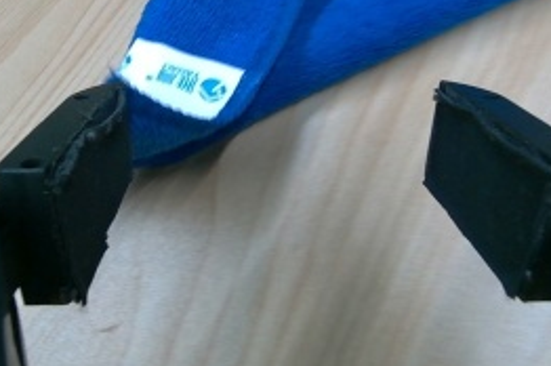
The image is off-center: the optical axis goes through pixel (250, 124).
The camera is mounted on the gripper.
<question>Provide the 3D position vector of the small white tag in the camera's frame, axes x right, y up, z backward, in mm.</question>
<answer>(-19, 13, -132)</answer>
